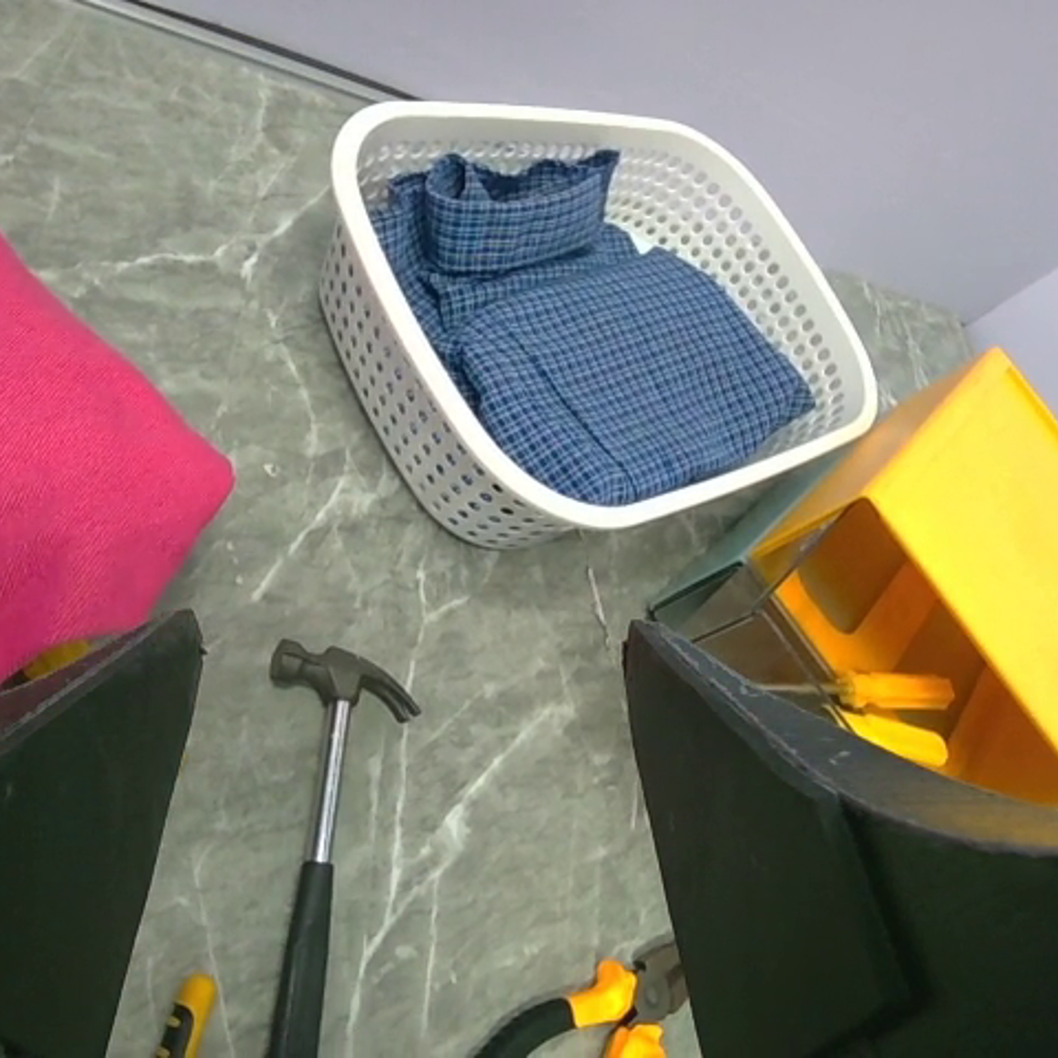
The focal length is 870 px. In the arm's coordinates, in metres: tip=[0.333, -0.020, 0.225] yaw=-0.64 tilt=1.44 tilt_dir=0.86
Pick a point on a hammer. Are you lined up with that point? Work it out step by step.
Hammer: at (338, 673)
Where the gripper would land if lowered straight down: (150, 846)
Error right in the picture: about 0.060 m
Error up in the picture: about 0.073 m
Picture right, in the arm's axes = (cos(yaw), sin(yaw)) = (cos(-0.64), sin(-0.64)) = (0.802, -0.597)
Picture up, in the arm's axes = (-sin(yaw), cos(yaw)) = (0.597, 0.802)
Move = error right * picture right + error up * picture up = 0.060 * (0.802, -0.597) + 0.073 * (0.597, 0.802) = (0.092, 0.023) m
Goal = tip + move = (0.333, -0.020) + (0.092, 0.023) = (0.425, 0.003) m
Distance to move = sqrt(0.092^2 + 0.023^2) = 0.095 m
Lined up (within 0.02 m)? 0.095 >= 0.02, so no
